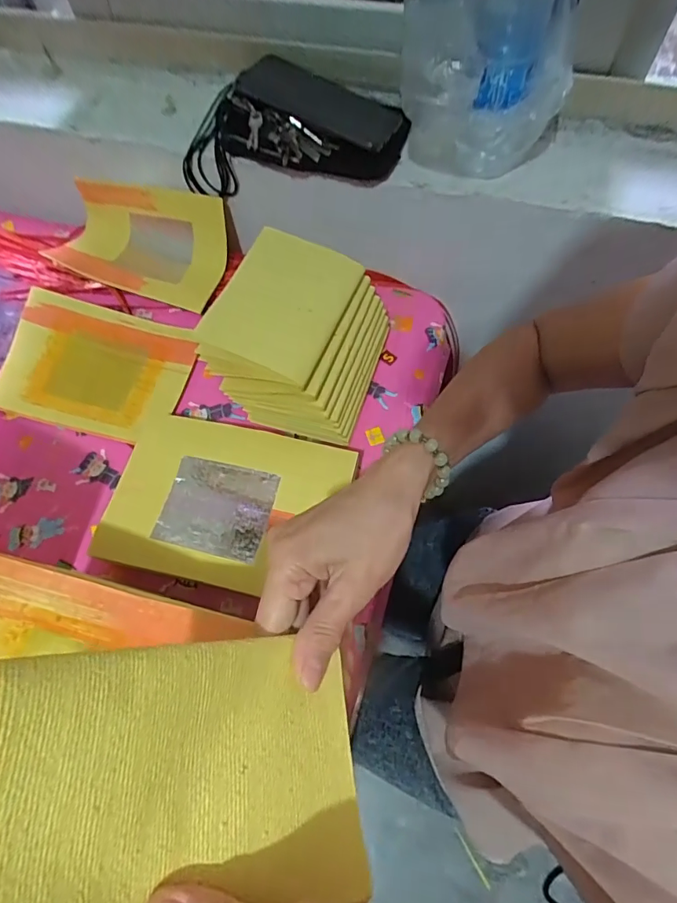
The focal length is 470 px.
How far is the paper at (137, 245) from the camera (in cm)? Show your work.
Edge pixels: (48, 251), (208, 301)
Actual size ≈ 22.1 cm
Size in pixels = √((208 − 48)² + (301 − 251)²) = 168 px
Distance = focal length × actual size ÷ size in pixels = 470 × 22.1 ÷ 168 = 61.8 cm
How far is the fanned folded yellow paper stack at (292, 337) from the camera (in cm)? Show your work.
Edge pixels: (323, 246), (256, 424)
Actual size ≈ 20.2 cm
Size in pixels = √((323 − 256)² + (424 − 246)²) = 190 px
Distance = focal length × actual size ÷ size in pixels = 470 × 20.2 ÷ 190 = 50.0 cm
